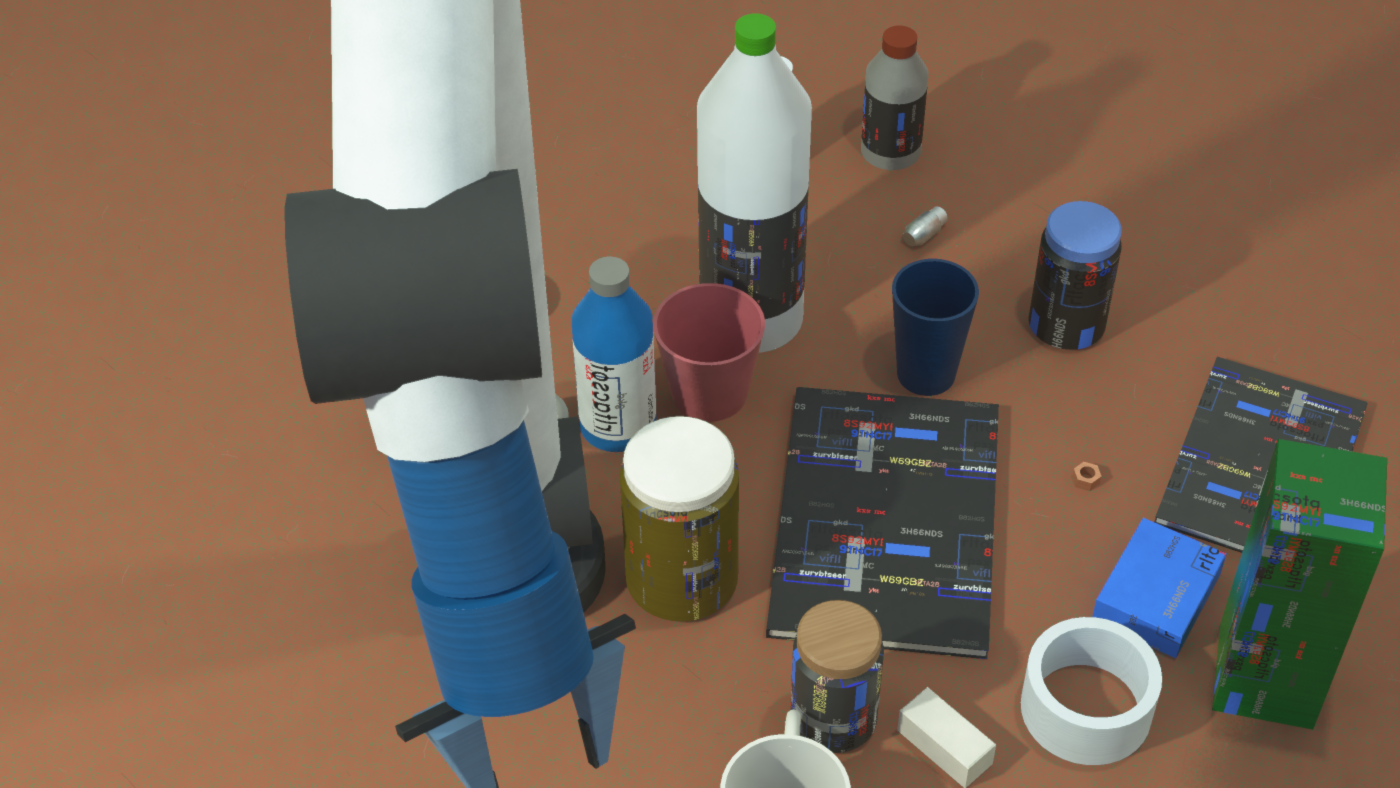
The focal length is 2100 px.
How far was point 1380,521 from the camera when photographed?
4.469 feet

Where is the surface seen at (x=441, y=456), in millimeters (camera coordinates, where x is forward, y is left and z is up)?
(945, 116, -28)

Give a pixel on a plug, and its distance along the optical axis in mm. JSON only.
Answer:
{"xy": [925, 226], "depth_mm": 1826}

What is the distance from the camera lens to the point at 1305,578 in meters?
1.389

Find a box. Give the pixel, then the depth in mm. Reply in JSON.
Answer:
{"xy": [1300, 582], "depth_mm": 1393}

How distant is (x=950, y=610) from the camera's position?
1570mm

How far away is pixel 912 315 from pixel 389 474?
1.423 ft

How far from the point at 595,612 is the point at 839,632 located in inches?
8.97

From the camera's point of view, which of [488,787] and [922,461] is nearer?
[488,787]

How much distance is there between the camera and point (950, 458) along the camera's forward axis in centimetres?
166.6

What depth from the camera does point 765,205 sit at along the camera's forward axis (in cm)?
163.0

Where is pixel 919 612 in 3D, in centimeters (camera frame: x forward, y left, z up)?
(156.9, -16.4, -16.3)

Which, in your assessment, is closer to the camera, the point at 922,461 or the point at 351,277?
the point at 351,277

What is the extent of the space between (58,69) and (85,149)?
0.402 feet

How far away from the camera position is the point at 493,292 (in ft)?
2.972

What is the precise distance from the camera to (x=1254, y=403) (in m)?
1.704

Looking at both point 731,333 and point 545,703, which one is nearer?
point 545,703

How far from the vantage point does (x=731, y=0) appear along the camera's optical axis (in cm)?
206.4

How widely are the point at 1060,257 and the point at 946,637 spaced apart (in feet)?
1.098
